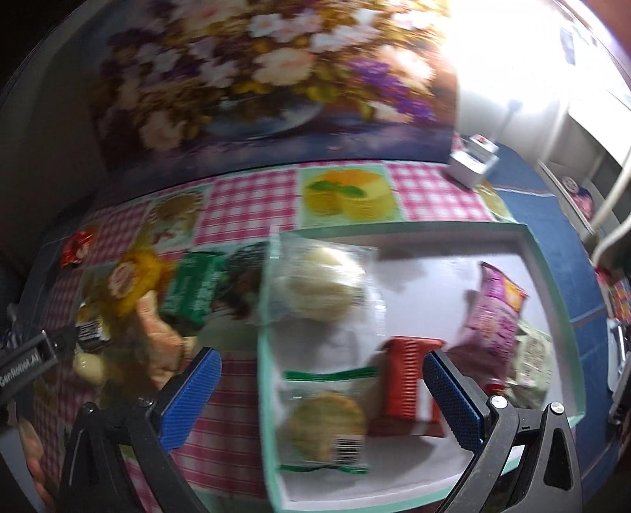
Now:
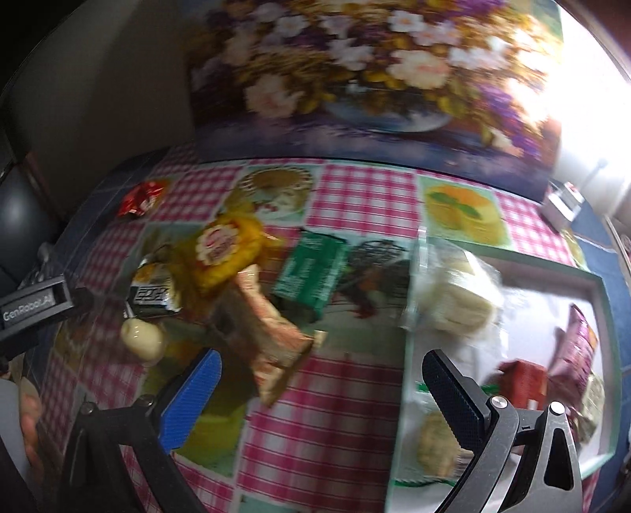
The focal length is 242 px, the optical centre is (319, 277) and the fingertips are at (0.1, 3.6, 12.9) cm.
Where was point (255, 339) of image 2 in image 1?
[146, 351]
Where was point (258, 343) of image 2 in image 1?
[148, 354]
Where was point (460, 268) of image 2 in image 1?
[306, 258]
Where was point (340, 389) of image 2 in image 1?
[224, 384]
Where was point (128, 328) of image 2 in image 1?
[77, 361]
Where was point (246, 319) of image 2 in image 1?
[141, 336]
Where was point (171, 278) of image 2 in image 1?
[100, 314]
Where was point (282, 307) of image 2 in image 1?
[175, 322]
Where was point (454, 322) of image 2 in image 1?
[311, 310]
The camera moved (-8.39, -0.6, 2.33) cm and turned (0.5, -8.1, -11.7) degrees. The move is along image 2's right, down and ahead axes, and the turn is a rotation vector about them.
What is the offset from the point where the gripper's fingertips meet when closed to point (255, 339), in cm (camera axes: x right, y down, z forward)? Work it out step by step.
Same point in image 1: (146, 351)
Lens distortion: too large to triangulate
Estimated depth ≈ 14.7 cm
Right of the camera ≈ -4.1 cm
Down from the camera ≈ 3.9 cm
Offset = (right, down, depth) − fingertips = (-4.1, 3.9, 14.7) − (0.1, 3.6, 12.9) = (-4.2, 0.3, 1.8) cm
Between the fingers? no
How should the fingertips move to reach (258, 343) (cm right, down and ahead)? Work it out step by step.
Same point in image 1: (148, 354)
Lens distortion: too large to triangulate
Estimated depth ≈ 14.5 cm
Right of the camera ≈ -3.9 cm
Down from the camera ≈ 4.2 cm
Offset = (right, down, depth) − fingertips = (-3.9, 4.2, 14.5) − (0.1, 3.6, 12.9) = (-4.0, 0.6, 1.6) cm
Between the fingers? maybe
